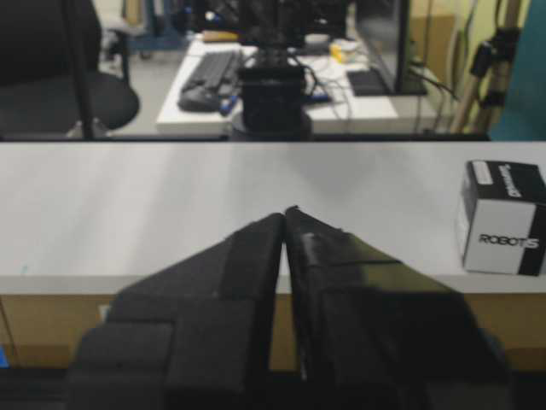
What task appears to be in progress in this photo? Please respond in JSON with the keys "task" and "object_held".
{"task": "none evident; the gripper is positioned facing a table", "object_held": null}
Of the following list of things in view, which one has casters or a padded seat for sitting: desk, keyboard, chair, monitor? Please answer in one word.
Chair
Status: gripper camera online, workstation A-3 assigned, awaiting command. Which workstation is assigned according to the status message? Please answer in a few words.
Workstation A-3
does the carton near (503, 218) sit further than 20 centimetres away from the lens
yep
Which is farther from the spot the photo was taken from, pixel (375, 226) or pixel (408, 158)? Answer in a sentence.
Comparing pixel (408, 158) and pixel (375, 226), the more distant object is pixel (408, 158).
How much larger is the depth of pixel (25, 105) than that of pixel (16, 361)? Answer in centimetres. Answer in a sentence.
The distance from the camera to pixel (25, 105) exceeds that to pixel (16, 361) by 88.8 centimetres.
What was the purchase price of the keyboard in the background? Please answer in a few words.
The photo cannot show that.
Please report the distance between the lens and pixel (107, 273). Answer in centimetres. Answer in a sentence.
As far as I can tell, pixel (107, 273) is 38.1 centimetres from the camera.
